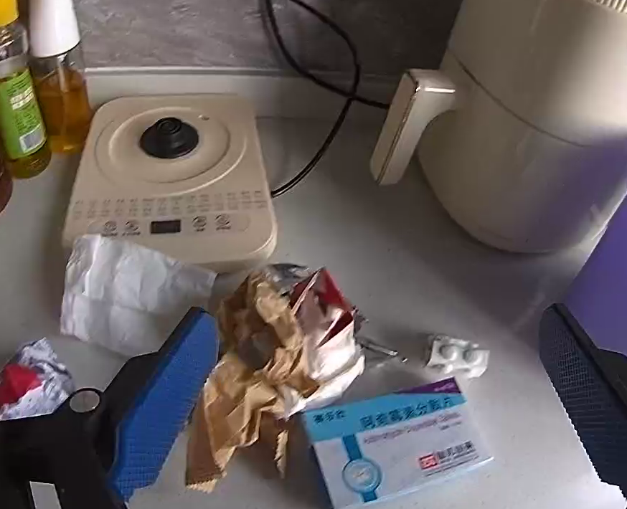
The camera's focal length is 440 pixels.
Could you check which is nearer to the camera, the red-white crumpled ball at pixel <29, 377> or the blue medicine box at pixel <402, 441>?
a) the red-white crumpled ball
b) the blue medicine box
a)
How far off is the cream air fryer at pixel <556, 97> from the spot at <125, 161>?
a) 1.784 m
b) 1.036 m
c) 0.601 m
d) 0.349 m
d)
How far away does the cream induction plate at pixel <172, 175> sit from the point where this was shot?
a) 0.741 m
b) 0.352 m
b)
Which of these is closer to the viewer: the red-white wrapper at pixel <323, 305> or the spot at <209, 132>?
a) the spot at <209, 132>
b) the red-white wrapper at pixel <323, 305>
b)
